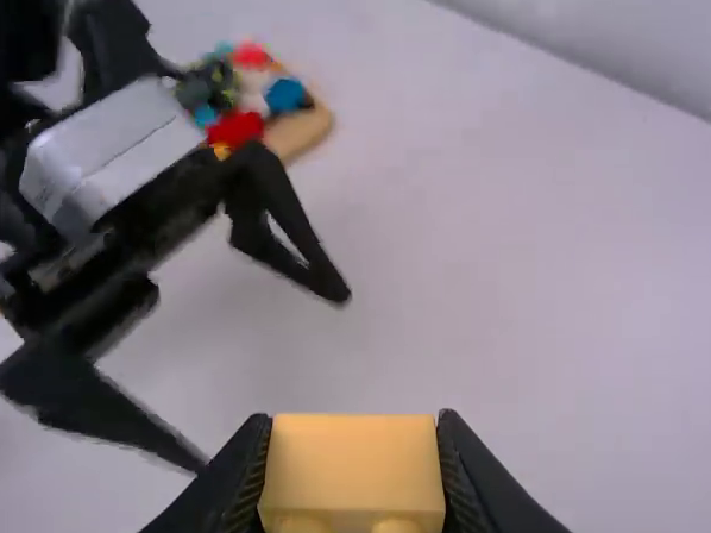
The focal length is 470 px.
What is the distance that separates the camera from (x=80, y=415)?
17.1 centimetres

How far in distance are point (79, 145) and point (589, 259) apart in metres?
0.296

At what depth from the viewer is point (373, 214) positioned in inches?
15.49

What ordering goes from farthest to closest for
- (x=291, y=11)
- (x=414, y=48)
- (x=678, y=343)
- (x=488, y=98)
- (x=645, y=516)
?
(x=291, y=11) > (x=414, y=48) > (x=488, y=98) > (x=678, y=343) > (x=645, y=516)

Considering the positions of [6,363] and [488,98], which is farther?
[488,98]

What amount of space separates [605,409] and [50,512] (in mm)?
375

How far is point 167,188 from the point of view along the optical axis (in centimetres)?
18.5

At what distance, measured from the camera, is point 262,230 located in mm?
242

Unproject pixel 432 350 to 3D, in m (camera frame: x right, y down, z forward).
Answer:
(0.050, 0.055, 0.308)

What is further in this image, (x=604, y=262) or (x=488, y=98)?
(x=488, y=98)

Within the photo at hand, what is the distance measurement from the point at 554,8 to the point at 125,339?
1.633 feet

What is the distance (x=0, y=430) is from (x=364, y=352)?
1.056 ft

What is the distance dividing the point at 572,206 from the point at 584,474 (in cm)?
18.3

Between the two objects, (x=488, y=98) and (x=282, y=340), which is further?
(x=488, y=98)

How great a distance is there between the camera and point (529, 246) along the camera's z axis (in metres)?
0.330

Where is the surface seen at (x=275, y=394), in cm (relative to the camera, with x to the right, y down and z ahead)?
(-5.6, 8.9, 32.5)

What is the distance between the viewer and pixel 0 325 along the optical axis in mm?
466

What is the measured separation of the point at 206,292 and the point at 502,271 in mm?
245

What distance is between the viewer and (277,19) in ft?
2.200

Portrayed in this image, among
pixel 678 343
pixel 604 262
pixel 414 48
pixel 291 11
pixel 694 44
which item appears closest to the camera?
pixel 678 343

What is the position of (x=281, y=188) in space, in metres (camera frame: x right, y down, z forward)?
(-0.034, -0.036, 0.214)

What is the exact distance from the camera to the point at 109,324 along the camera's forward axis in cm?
20.0

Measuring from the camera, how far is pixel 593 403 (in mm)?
260
